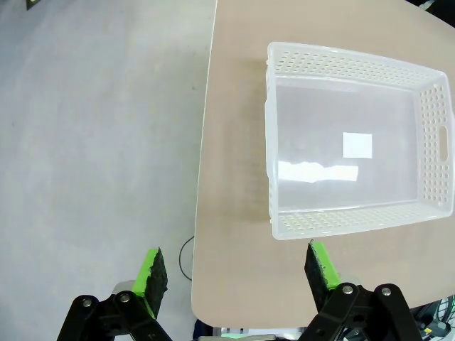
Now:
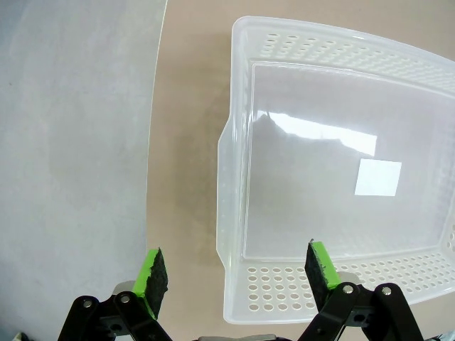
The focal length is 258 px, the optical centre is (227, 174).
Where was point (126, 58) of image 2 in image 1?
[129, 104]
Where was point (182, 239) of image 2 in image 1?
[227, 200]
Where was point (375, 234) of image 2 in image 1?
[365, 190]
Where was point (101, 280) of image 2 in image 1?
hidden
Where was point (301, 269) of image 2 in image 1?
[317, 216]
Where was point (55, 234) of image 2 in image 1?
[56, 274]
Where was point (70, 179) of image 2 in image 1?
[73, 218]
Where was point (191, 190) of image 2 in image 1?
[235, 160]
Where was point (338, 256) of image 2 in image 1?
[341, 209]
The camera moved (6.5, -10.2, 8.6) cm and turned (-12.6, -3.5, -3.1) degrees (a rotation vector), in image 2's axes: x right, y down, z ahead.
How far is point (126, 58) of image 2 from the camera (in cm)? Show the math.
Same point in image 1: (129, 104)
Lens distortion: too large to triangulate
Depth ≈ 99.2 cm
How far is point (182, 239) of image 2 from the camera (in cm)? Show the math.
Same point in image 1: (227, 200)
Lens distortion: small
Corrected for the turn = (227, 200) rotated by (12.6, 3.5, 3.1) degrees = (243, 143)
Parallax in y = 143 − 239 = -96 px
Pixels from centre = 143 − 174 = -31 px
Depth = (focal length × move down − pixels from centre × move ahead) ÷ parallax = (258 × (-10.2) − (-31) × 8.6) ÷ (-96) = (-2631.6 − (-266.6)) ÷ (-96) = -2365 ÷ (-96) = 24.6 cm
